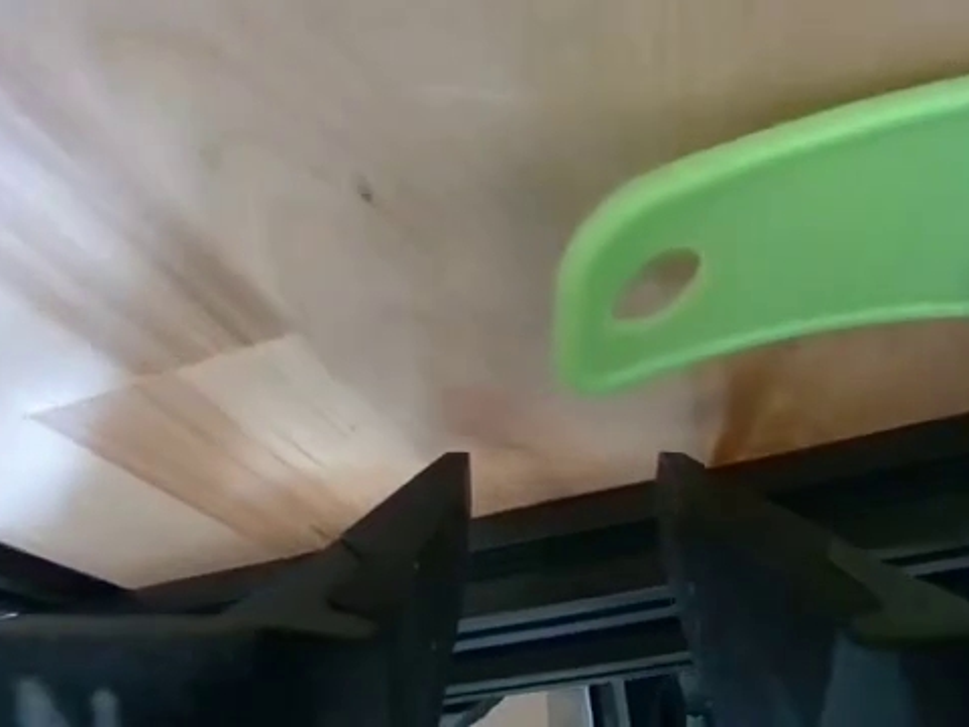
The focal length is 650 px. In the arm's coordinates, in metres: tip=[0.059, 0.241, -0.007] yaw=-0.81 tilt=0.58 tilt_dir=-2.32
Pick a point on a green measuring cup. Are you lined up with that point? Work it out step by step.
Green measuring cup: at (947, 200)
Spot straight below the gripper: (569, 444)
Error right in the picture ≈ 0.038 m
Error up in the picture ≈ 0.053 m
Picture right, in the arm's axes = (cos(yaw), sin(yaw)) = (cos(-0.81), sin(-0.81)) = (0.689, -0.724)
Picture up, in the arm's axes = (-sin(yaw), cos(yaw)) = (0.724, 0.689)
Move = error right × picture right + error up × picture up = 0.038 × (0.689, -0.724) + 0.053 × (0.724, 0.689) = (0.065, 0.009) m
New position = tip + move = (0.059, 0.241) + (0.065, 0.009) = (0.124, 0.250) m
Length of the move = √(0.065² + 0.009²) = 0.066 m
Lined up (within 0.02 m)? 0.066 ≥ 0.02, so no
